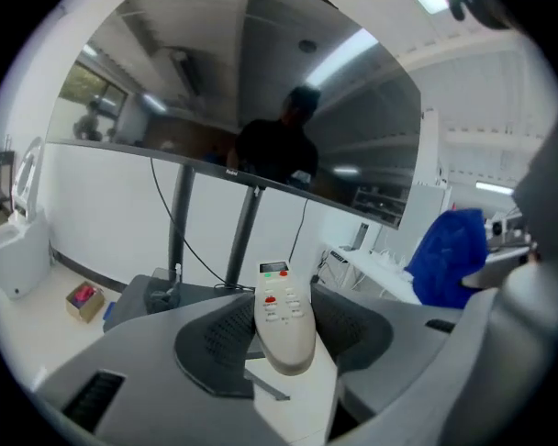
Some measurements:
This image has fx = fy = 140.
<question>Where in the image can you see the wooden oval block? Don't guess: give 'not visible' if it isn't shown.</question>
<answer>not visible</answer>
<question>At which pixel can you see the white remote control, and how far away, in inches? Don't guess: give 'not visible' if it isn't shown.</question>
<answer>(283, 317), 3.2in</answer>
